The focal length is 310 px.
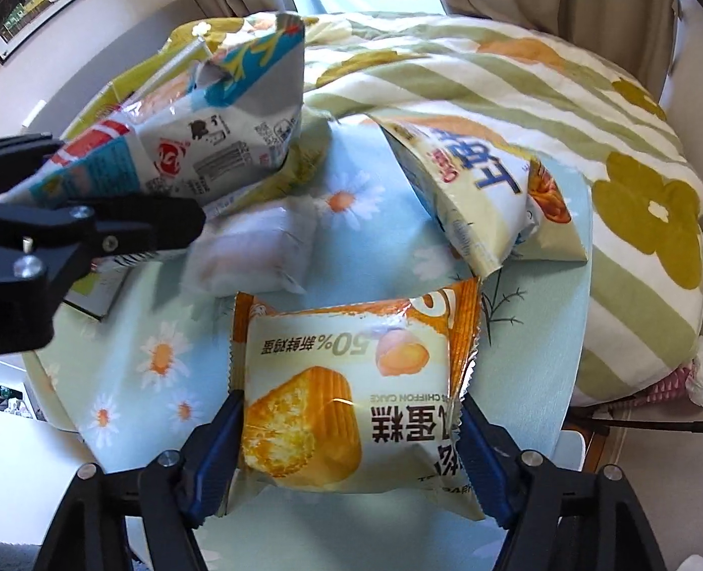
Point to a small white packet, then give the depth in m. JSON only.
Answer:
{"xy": [257, 253], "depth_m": 0.191}

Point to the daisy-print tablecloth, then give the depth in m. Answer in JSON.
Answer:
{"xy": [156, 405], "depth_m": 0.194}

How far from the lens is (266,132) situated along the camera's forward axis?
0.283 ft

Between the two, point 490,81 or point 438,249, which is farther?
point 490,81

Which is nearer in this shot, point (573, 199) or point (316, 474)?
point (316, 474)

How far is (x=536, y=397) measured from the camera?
143mm

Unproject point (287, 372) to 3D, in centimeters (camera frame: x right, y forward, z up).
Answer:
(-1.9, 8.9, -2.6)

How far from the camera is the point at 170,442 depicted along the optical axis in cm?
17.9

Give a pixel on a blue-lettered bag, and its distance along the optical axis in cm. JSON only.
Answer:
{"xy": [474, 183], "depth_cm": 12.6}

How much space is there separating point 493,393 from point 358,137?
0.780 ft

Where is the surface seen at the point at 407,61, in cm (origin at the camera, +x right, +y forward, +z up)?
(11.8, 52.9, 48.5)

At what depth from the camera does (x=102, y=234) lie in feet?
0.21

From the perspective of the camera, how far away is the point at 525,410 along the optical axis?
14.2 centimetres

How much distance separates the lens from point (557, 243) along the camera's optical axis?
5.93 inches

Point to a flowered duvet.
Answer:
(625,173)

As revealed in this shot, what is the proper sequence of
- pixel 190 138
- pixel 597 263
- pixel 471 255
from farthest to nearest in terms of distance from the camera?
1. pixel 597 263
2. pixel 471 255
3. pixel 190 138

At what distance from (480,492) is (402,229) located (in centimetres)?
17.3

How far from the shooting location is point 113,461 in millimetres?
178

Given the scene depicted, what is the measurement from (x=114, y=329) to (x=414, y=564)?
1.042ft

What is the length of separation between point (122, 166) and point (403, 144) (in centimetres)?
12.4

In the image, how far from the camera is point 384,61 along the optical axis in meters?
0.62
